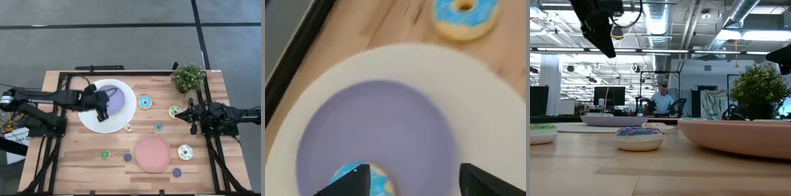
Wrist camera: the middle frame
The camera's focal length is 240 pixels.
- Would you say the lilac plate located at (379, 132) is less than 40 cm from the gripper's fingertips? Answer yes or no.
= yes
